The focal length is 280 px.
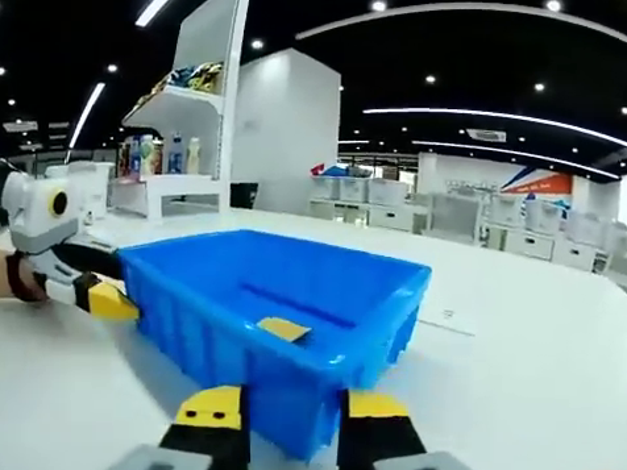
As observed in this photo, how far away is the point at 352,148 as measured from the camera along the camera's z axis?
558.5 centimetres

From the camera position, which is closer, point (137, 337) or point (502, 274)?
point (137, 337)

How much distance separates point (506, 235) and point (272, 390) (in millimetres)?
2205

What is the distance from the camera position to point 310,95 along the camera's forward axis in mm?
3060

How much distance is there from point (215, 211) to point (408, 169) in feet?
17.53

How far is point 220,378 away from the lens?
0.417ft

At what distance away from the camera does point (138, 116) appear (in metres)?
1.13

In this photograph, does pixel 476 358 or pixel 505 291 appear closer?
pixel 476 358

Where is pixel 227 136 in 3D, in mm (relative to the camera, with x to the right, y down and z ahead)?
(-378, -447, 1145)

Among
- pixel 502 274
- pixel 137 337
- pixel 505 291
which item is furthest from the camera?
pixel 502 274

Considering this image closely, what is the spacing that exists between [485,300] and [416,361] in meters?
0.21

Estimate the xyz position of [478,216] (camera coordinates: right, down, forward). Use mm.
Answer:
(1222, -154, 1791)

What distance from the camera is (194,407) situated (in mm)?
76

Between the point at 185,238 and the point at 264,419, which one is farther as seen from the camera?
the point at 185,238

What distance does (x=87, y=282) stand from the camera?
0.572 feet

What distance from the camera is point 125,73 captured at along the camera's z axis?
119.71 inches

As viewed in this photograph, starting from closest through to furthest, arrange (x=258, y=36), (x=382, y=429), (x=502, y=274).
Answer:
(x=382, y=429) → (x=502, y=274) → (x=258, y=36)

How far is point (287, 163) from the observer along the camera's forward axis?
2.90 metres

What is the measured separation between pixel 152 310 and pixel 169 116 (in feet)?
4.32

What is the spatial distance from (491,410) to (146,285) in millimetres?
266

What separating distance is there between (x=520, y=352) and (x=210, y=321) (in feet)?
0.93

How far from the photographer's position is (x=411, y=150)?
18.445 feet

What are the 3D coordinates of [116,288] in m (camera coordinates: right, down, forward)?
(-0.166, 0.043, 0.188)
